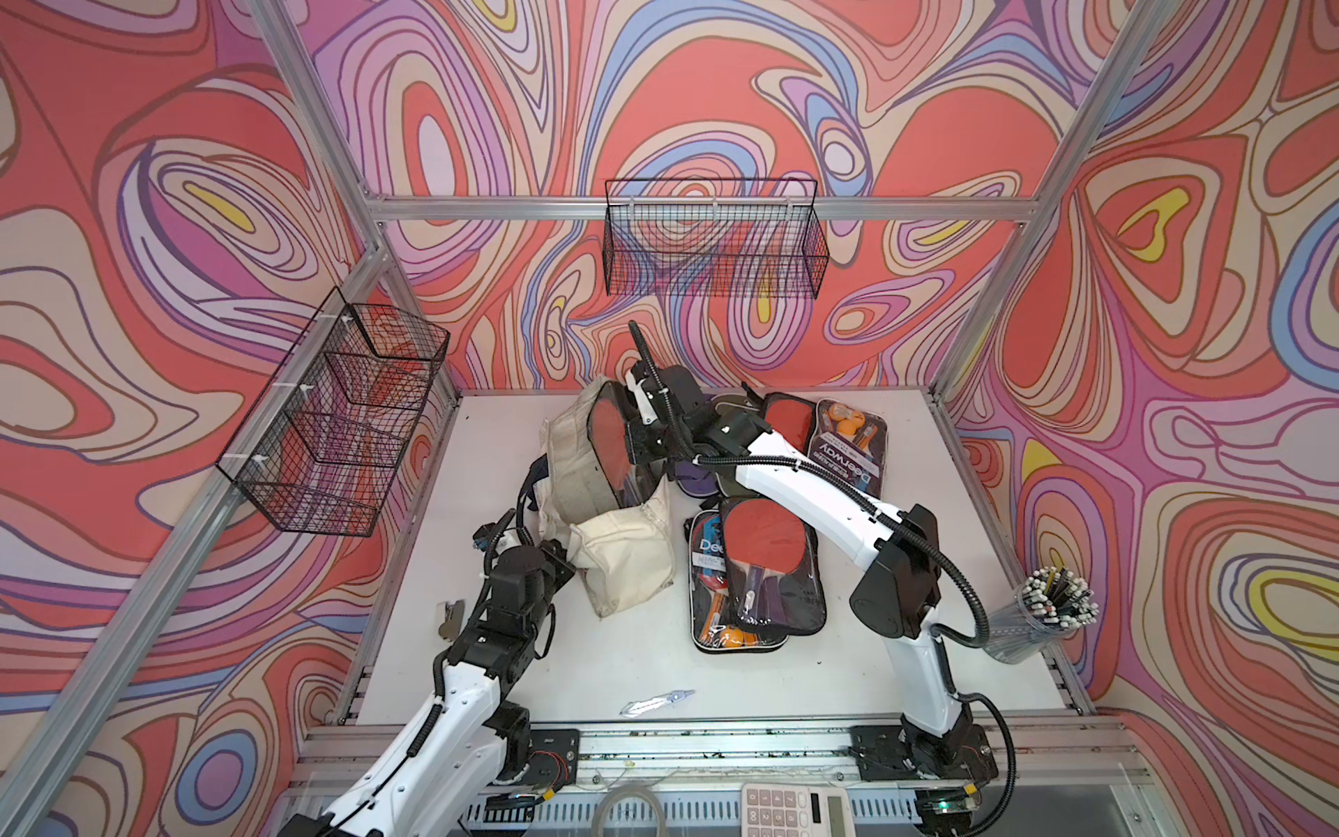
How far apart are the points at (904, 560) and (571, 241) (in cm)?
81.8
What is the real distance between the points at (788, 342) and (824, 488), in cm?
68.2
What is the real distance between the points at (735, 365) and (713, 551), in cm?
48.7
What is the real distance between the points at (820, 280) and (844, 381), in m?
0.476
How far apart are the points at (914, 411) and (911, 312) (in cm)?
23.1
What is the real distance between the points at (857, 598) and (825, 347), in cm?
75.3
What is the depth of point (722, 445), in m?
0.589
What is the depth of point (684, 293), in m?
1.085
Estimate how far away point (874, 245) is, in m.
1.001
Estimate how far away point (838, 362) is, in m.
1.215
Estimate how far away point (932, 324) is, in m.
1.134
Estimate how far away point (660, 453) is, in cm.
70.1
